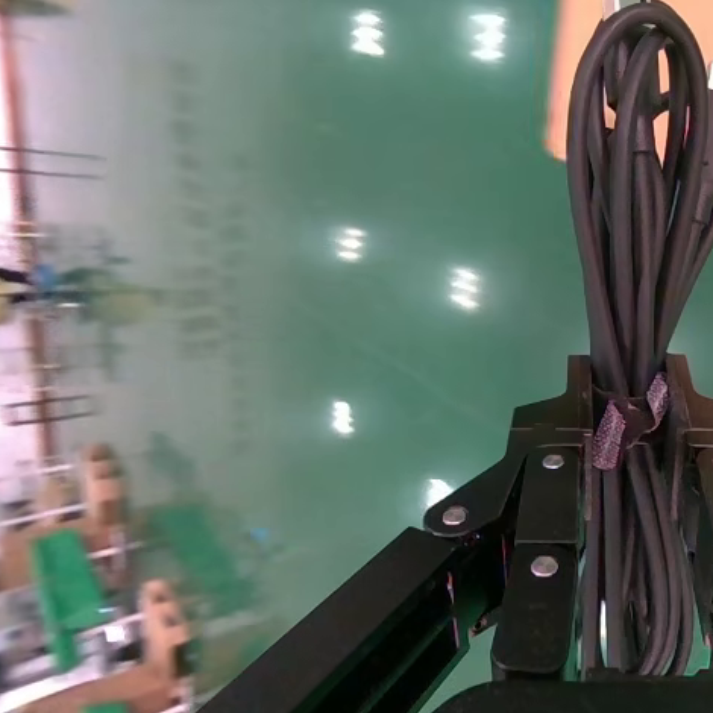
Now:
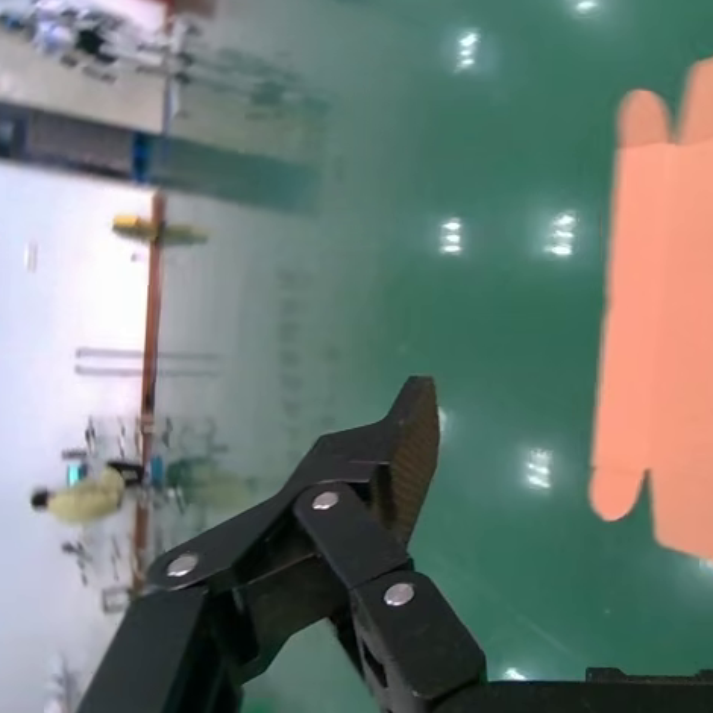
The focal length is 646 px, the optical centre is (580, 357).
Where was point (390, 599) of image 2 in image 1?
on the gripper
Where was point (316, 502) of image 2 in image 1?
on the gripper
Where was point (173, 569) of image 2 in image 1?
on the gripper
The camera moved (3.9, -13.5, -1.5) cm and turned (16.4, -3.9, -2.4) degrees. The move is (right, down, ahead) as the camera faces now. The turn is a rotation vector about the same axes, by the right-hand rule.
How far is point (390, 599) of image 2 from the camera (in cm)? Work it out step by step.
Same point in image 1: it moves with the camera, so can't triangulate
Depth by eye ≈ 8.7 cm
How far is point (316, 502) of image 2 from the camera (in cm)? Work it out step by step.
Same point in image 1: it moves with the camera, so can't triangulate
Depth by eye ≈ 10.8 cm
